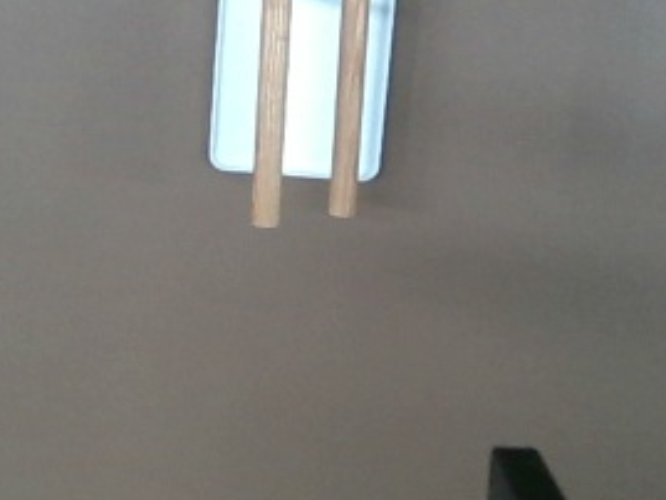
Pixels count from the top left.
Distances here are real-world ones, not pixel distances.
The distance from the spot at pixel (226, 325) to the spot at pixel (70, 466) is 14.7 centimeters.
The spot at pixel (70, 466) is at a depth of 65.5 centimeters.
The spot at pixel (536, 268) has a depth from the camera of 62.4 centimeters.
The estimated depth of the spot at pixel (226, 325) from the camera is 62.9 centimeters.
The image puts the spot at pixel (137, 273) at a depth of 61.8 centimeters.
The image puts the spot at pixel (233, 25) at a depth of 56.0 centimeters.
